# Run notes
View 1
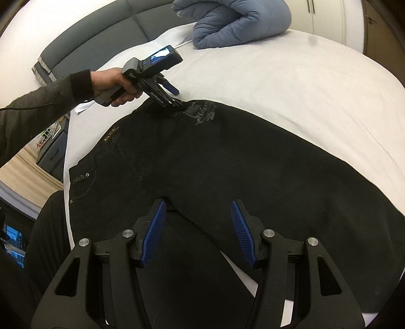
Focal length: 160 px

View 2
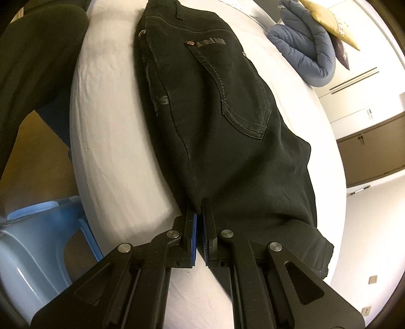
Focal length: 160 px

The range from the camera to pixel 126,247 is 68 mm.
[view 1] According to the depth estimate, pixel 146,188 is 292 mm from the camera.
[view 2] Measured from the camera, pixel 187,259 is 69 mm away.
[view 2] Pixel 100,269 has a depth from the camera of 49 mm.
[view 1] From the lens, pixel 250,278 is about 174 mm away.
